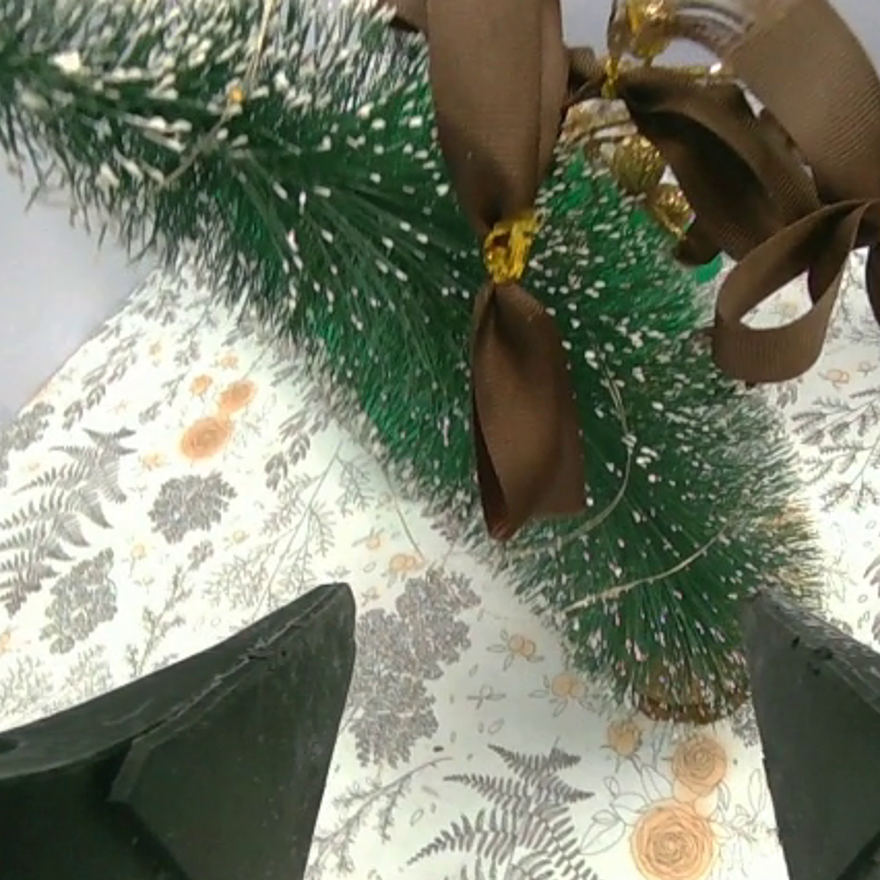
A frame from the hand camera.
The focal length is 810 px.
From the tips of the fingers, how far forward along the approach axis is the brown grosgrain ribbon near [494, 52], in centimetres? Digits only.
5.8
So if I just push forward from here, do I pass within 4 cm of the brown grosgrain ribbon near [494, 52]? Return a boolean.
False
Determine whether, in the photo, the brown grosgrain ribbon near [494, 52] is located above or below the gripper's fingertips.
Above
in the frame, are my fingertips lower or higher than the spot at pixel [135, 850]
Higher
